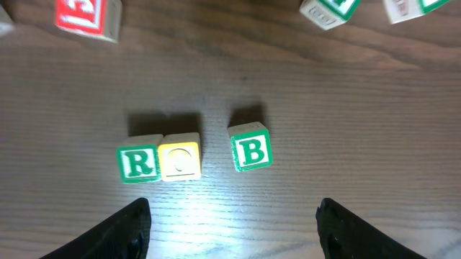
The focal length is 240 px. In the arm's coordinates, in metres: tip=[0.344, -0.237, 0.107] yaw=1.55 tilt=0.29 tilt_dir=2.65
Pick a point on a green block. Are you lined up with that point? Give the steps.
Green block: at (248, 135)
Going straight down, the gripper lands at: (214, 142)
Offset right in the image ≈ 0.025 m
Offset up in the image ≈ 0.013 m
Image right, in the arm's axes = (cos(yaw), sin(yaw)) = (cos(1.55), sin(1.55)) = (0.021, 1.000)
Image up, in the arm's axes = (-sin(yaw), cos(yaw)) = (-1.000, 0.021)
Move = offset right × image right + offset up × image up = 0.025 × (0.021, 1.000) + 0.013 × (-1.000, 0.021) = (-0.012, 0.025) m
New position = tip + move = (0.344, -0.237) + (-0.012, 0.025) = (0.332, -0.212) m
Length of the move = √((-0.012)² + 0.025²) = 0.028 m
Lined up (within 0.02 m)? 0.028 ≥ 0.02, so no
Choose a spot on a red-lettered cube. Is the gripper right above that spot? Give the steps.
Red-lettered cube: at (88, 18)
Going straight down, the gripper lands at: (214, 142)
Offset right in the image ≈ -0.082 m
Offset up in the image ≈ 0.092 m
Image right, in the arm's axes = (cos(yaw), sin(yaw)) = (cos(1.55), sin(1.55)) = (0.021, 1.000)
Image up, in the arm's axes = (-sin(yaw), cos(yaw)) = (-1.000, 0.021)
Move = offset right × image right + offset up × image up = -0.082 × (0.021, 1.000) + 0.092 × (-1.000, 0.021) = (-0.094, -0.080) m
New position = tip + move = (0.344, -0.237) + (-0.094, -0.080) = (0.250, -0.317) m
Length of the move = √((-0.094)² + (-0.080)²) = 0.123 m
Lined up (within 0.02 m)? 0.123 ≥ 0.02, so no
